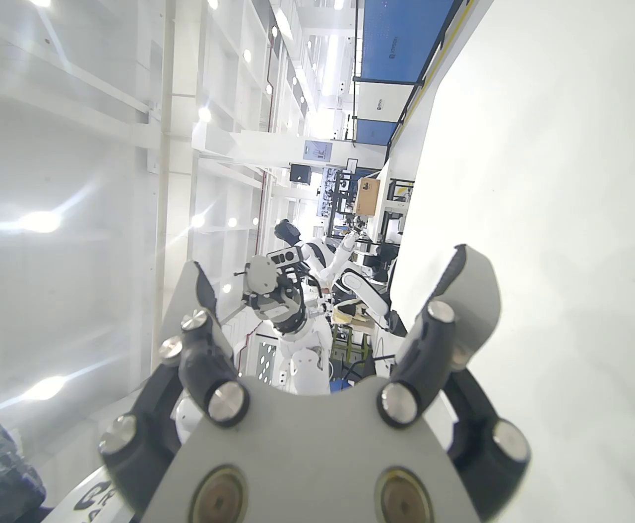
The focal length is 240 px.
**In three-dimensional space, how far apart are the spot located at <315, 149> and the cardboard box located at <368, 189>? Give it in feet.**
Roughly 13.1 ft

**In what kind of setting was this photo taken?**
It was taken in a brightly lit indoor lab or workshop with robot arms in it.

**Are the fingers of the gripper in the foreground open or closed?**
Open

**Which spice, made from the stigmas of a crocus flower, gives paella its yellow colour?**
Saffron

**For this image, determine the depth of the spot located at <315, 149>. Give it in feet.**
Roughly 16.9 ft

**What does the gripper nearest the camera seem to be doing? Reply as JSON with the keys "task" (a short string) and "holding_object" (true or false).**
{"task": "idle or moving with nothing grasped", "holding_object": false}

